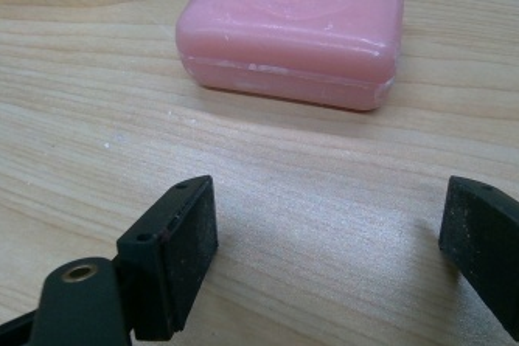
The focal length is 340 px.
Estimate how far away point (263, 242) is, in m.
0.106
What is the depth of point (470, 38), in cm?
15.2
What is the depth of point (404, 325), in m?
0.095
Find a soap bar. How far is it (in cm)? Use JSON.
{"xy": [292, 48], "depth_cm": 11.1}
